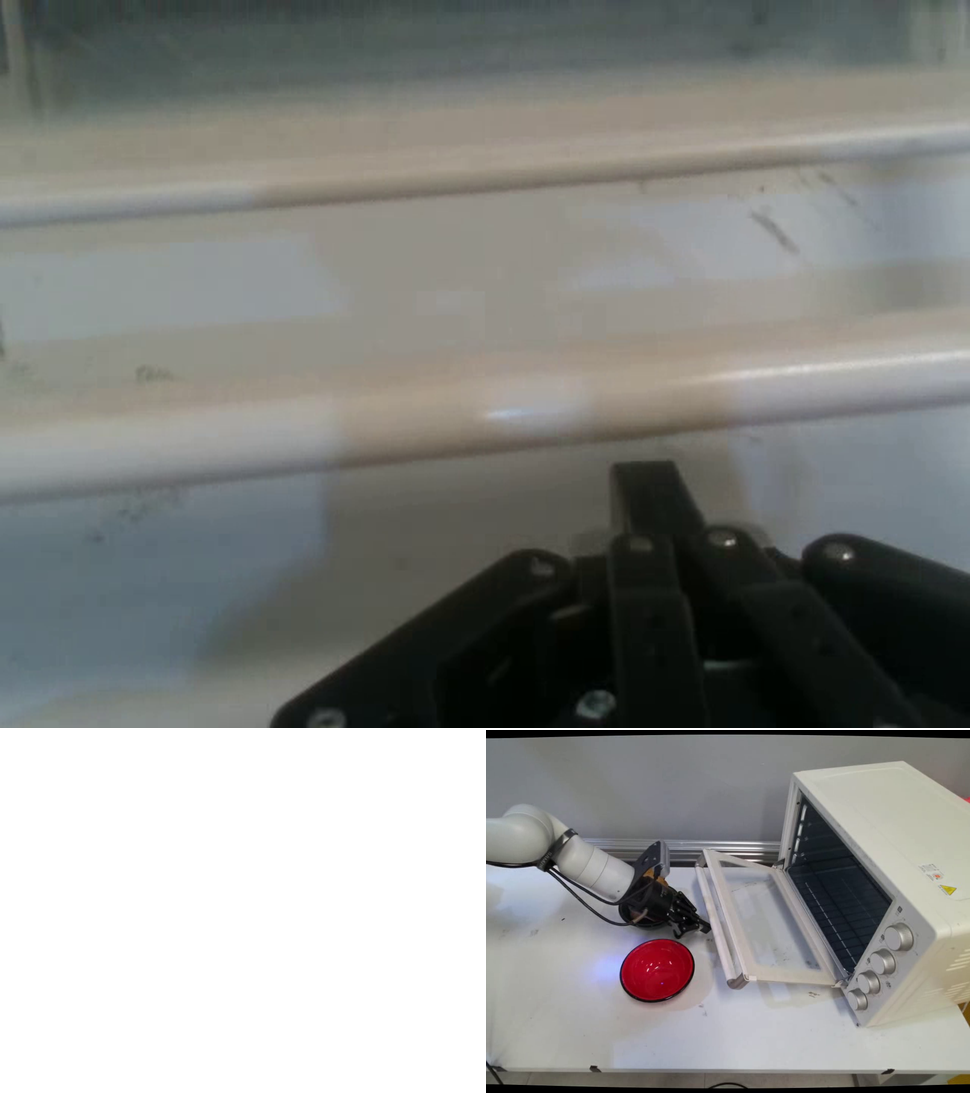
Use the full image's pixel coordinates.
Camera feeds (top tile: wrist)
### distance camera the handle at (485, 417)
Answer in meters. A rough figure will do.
0.16

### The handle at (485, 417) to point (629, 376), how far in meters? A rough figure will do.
0.03

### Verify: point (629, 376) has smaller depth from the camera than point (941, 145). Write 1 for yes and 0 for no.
1

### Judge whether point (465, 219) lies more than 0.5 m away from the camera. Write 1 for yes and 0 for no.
0

